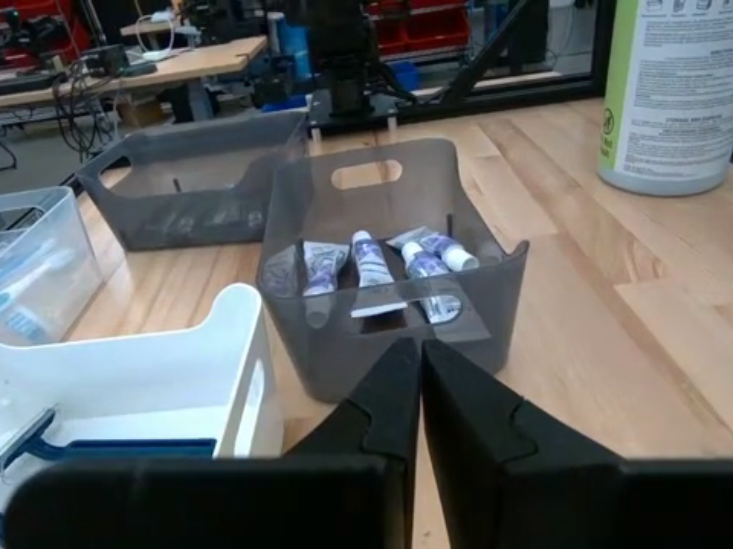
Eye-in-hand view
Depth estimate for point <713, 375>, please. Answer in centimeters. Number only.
26.3
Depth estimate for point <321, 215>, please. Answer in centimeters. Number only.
42.1
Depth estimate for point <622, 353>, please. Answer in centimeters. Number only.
28.7
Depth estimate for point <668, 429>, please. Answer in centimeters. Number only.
24.0
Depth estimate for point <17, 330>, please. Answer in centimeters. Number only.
34.8
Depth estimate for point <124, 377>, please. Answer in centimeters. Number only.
27.6
